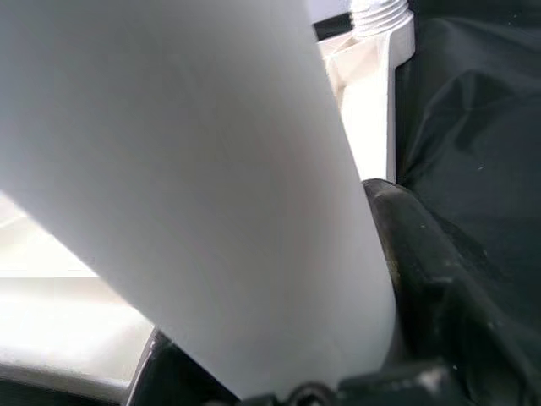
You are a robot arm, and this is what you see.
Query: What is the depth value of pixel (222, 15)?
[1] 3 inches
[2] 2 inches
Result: 2
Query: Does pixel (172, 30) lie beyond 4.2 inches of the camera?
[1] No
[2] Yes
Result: 1
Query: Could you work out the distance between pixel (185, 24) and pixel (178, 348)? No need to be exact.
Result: 2 inches.
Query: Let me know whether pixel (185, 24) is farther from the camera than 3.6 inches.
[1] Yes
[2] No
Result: 2
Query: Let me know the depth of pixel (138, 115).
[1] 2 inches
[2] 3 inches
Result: 1
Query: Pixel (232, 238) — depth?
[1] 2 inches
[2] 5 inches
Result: 1
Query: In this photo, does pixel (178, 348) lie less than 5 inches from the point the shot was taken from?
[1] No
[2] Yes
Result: 2
